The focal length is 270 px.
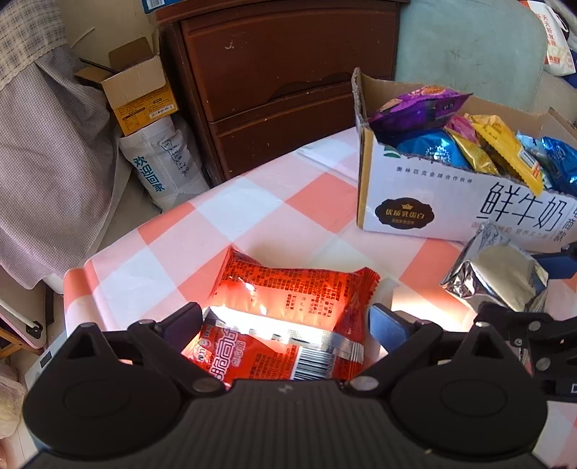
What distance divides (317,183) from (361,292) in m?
0.122

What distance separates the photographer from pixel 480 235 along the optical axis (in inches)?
5.41

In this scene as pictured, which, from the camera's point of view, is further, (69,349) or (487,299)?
(487,299)

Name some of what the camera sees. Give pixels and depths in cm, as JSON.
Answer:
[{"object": "small open carton", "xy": [141, 94], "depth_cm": 39.5}, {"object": "box", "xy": [432, 209], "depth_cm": 16.2}, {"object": "red snack packet", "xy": [288, 310], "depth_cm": 13.7}, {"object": "pink-and-white checked tablecloth", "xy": [252, 201], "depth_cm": 23.0}, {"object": "white bag", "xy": [162, 169], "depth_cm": 55.0}, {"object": "dark wooden cabinet", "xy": [281, 83], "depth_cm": 41.6}]

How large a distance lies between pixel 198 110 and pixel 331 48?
10.52 inches

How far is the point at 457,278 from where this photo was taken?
0.435 feet

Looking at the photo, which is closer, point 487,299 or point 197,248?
point 487,299

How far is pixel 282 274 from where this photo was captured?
149 millimetres

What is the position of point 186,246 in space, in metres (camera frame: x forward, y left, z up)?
(0.207, 0.079, -0.003)

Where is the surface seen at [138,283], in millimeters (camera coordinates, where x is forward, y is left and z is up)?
(190, 116, -32)

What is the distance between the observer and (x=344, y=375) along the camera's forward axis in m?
0.124

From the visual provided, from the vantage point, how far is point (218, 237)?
0.689 feet

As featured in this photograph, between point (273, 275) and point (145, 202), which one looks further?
point (145, 202)

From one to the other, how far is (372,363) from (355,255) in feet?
0.250

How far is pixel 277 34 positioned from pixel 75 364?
46.8 centimetres

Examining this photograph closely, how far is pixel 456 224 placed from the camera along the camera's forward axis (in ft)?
0.542

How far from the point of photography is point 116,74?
355 mm

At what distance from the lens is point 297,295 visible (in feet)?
0.459
